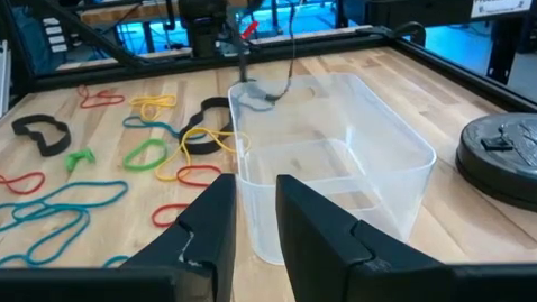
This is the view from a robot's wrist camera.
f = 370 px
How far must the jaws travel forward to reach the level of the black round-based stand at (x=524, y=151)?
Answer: 19.9 centimeters
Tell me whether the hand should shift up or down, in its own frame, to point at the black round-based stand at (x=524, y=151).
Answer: down
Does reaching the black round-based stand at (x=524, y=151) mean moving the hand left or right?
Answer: right
